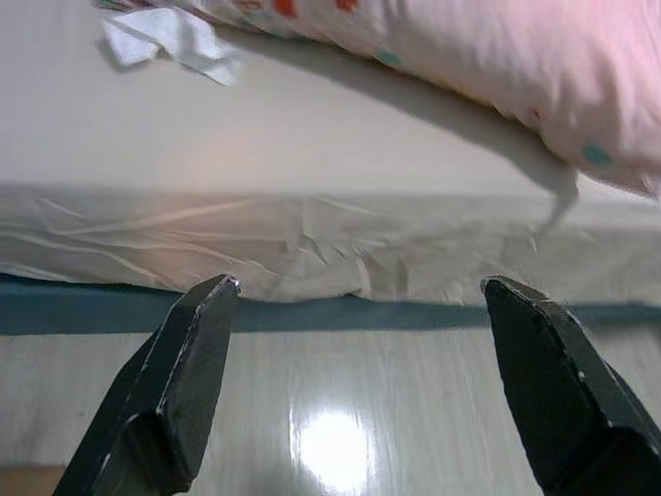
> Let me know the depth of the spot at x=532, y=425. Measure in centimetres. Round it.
8 centimetres
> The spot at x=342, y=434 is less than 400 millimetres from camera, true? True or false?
false
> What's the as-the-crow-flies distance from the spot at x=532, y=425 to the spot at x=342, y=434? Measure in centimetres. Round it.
73 centimetres
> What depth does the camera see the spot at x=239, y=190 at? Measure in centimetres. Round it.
45 centimetres
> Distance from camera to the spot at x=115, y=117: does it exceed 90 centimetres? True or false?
false
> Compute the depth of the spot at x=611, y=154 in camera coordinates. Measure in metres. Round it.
0.43 metres
